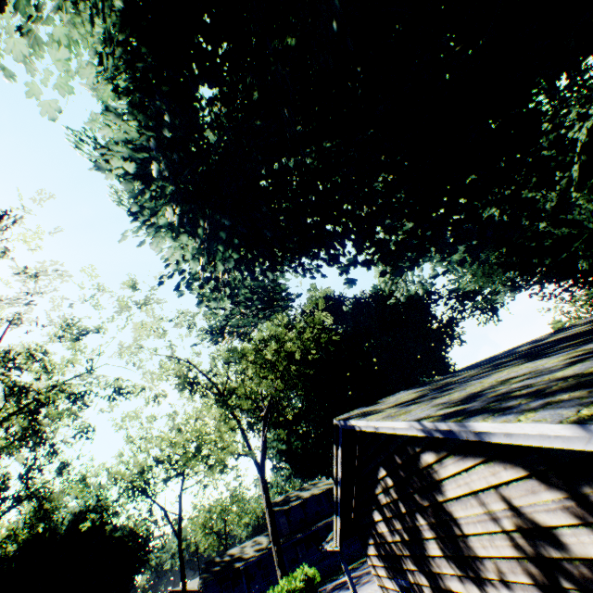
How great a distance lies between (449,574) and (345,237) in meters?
5.95

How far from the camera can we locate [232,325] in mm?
9984

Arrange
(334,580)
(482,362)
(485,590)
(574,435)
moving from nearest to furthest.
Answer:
1. (574,435)
2. (485,590)
3. (482,362)
4. (334,580)

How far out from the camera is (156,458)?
1941 inches

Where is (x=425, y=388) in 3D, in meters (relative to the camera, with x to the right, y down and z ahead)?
(2.75, 1.96, 6.32)

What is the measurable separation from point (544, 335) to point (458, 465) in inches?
264

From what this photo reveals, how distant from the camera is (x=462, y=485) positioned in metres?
4.02

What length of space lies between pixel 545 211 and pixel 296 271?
7.52m

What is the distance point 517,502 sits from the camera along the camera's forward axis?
324cm

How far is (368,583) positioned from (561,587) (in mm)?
26308

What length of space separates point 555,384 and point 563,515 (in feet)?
3.89

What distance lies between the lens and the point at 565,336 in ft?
21.3

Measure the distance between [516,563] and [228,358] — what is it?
72.7ft

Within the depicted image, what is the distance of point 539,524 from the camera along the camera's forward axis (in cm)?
304

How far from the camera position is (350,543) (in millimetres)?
40531

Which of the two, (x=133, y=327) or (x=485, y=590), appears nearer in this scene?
(x=485, y=590)

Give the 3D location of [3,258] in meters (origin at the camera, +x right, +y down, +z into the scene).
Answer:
(-15.65, -2.05, 15.82)

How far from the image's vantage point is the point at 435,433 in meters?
3.44

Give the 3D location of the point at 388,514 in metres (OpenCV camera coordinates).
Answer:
(2.06, 4.88, 6.63)

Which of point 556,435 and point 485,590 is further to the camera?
point 485,590

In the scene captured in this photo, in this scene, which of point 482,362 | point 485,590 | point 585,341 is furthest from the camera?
point 482,362

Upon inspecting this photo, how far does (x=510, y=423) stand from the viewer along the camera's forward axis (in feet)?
7.72

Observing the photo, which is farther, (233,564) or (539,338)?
(233,564)
